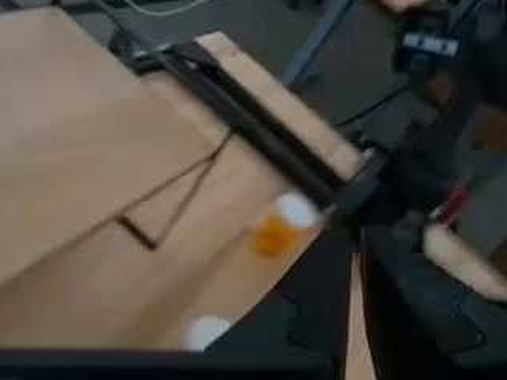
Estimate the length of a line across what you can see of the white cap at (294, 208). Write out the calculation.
True size ≈ 4.7 cm
Opposite edges: (282, 196), (311, 225)
Apparent size = √((311 − 282)² + (225 − 196)²) = 41 px
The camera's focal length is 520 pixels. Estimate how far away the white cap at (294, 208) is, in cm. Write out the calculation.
Distance = focal length × true size ÷ apparent size = 520 × 4.7 ÷ 41 = 59.6 cm
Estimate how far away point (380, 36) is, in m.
3.682
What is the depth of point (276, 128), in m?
0.768
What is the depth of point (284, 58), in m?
2.774
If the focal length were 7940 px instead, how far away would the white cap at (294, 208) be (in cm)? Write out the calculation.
Distance = focal length × true size ÷ apparent size = 7940 × 4.7 ÷ 41 = 910.2 cm
